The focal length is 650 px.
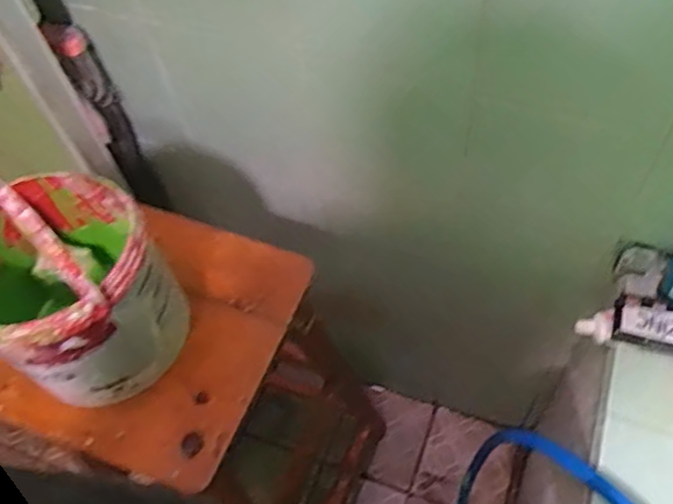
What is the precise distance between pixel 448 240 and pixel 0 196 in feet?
2.296

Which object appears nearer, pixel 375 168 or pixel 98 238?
pixel 98 238

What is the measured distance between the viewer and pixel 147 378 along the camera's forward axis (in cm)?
79.3

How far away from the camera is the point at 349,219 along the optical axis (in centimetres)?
112.3

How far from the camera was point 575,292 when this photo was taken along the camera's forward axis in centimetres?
106.8

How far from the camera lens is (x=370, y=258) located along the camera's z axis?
1.190m

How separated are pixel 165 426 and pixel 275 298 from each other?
0.192 m

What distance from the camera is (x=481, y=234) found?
1067 mm

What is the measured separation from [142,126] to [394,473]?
0.981 metres

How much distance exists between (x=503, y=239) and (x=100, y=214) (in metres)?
0.610

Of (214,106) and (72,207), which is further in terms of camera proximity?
(214,106)

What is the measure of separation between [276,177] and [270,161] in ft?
0.123

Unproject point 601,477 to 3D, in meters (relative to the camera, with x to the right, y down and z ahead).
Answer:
(0.291, 0.246, 0.711)

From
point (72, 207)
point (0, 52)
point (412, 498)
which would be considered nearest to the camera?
point (72, 207)

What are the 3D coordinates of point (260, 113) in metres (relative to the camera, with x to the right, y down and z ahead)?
(-0.111, -0.205, 0.960)

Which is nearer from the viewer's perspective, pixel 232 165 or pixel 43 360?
pixel 43 360

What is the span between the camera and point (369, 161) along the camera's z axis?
98.7 cm

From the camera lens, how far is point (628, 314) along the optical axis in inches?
30.85

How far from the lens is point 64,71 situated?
3.064 ft

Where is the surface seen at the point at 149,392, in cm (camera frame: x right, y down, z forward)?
(-21.6, 16.2, 80.8)

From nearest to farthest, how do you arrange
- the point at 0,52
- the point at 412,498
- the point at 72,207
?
the point at 72,207 → the point at 0,52 → the point at 412,498

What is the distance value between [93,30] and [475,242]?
675mm

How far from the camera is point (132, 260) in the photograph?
0.663 m
